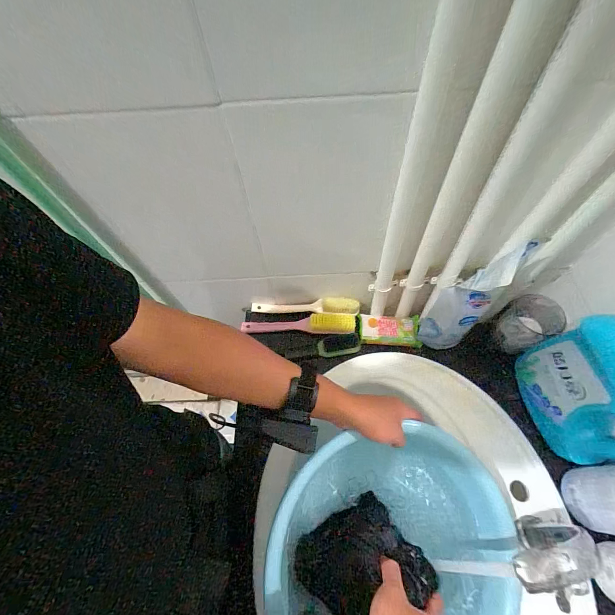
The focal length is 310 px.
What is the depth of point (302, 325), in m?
0.598
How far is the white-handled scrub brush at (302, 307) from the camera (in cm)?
62.0
